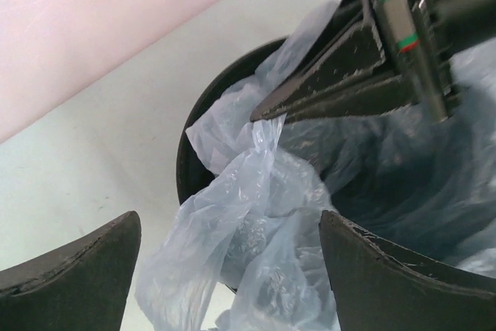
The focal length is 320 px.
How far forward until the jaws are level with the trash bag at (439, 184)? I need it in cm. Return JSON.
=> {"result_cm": 8.0}
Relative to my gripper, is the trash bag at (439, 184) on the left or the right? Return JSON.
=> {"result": "right"}
